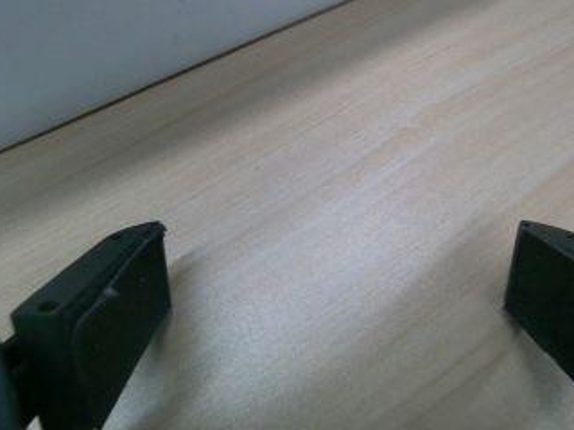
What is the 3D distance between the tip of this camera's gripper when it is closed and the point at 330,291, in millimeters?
18

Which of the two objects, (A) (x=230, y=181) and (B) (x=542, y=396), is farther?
(A) (x=230, y=181)

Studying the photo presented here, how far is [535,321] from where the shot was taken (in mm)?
77

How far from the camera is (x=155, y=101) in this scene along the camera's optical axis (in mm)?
130

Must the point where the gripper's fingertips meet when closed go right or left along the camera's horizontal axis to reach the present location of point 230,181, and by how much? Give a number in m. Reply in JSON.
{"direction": "left", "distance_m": 0.030}

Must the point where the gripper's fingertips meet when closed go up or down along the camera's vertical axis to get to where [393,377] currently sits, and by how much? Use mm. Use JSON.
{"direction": "down", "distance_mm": 31}

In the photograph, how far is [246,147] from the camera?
0.396 feet

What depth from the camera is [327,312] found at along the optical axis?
0.098 metres

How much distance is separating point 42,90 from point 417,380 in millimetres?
124

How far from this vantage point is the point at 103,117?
127 mm

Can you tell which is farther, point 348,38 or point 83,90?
point 348,38

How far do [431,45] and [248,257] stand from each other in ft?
0.337

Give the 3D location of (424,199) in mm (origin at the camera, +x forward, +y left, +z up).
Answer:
(112, -40, 4)

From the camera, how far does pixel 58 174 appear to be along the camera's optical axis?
118mm

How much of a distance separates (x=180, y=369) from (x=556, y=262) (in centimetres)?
8.4

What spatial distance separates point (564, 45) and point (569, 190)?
0.209ft

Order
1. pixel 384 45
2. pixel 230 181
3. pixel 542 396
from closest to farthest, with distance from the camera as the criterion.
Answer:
pixel 542 396
pixel 230 181
pixel 384 45

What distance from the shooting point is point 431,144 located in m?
0.120

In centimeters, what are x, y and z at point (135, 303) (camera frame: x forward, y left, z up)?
(7.3, 2.8, -1.6)

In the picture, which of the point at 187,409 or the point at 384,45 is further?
the point at 384,45

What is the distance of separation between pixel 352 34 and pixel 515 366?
119 millimetres

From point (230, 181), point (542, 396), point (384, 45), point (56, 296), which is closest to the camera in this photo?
point (56, 296)

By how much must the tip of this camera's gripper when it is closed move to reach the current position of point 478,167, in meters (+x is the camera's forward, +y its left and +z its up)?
(0.003, -0.045, 0.022)

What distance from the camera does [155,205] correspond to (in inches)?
4.43

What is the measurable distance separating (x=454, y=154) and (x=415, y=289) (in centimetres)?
4.6

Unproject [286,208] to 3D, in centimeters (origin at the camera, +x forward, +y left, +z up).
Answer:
(11.1, 0.0, 0.2)

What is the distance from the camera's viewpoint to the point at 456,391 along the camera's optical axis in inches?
3.51
